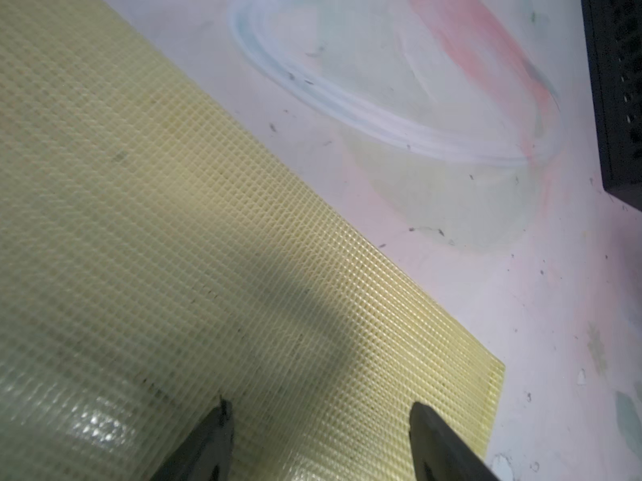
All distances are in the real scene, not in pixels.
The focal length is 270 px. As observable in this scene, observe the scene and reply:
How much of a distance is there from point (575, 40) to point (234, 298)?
1.237ft

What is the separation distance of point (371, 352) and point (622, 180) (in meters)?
0.277

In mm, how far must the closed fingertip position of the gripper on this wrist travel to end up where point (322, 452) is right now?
23

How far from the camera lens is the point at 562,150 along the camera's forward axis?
22.1 centimetres

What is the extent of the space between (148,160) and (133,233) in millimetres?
26

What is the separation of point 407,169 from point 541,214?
118mm

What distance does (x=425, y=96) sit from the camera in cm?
16.8

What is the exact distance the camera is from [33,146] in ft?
0.288

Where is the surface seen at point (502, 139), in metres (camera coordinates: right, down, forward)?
(0.125, -0.064, 0.191)

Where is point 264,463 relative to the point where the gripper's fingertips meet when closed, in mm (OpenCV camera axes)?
(-20, 17, -1)

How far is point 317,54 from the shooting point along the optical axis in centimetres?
14.1

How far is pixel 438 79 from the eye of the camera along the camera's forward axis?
0.175m

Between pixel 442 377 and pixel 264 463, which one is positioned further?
pixel 442 377

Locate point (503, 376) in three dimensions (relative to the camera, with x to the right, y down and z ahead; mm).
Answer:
(103, 72, 148)

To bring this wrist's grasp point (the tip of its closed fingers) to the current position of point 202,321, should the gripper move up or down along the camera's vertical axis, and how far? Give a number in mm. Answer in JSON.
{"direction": "up", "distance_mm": 30}

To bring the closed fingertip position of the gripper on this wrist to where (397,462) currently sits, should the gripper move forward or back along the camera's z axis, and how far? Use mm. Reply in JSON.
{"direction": "forward", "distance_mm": 21}

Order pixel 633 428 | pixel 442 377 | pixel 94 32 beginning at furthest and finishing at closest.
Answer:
pixel 633 428
pixel 442 377
pixel 94 32

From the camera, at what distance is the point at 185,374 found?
0.087 metres

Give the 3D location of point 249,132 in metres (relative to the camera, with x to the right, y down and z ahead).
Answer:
(-0.031, -0.043, 0.119)

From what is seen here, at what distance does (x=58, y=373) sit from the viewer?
0.077 meters

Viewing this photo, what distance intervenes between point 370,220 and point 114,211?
0.103m

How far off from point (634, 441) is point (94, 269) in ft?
1.121

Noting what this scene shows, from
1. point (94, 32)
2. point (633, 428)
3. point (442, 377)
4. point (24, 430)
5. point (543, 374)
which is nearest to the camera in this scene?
point (24, 430)

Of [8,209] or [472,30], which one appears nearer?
[8,209]

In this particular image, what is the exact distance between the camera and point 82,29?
10.1 cm

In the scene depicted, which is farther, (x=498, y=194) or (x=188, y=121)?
(x=498, y=194)

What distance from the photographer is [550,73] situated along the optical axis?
23.5 centimetres
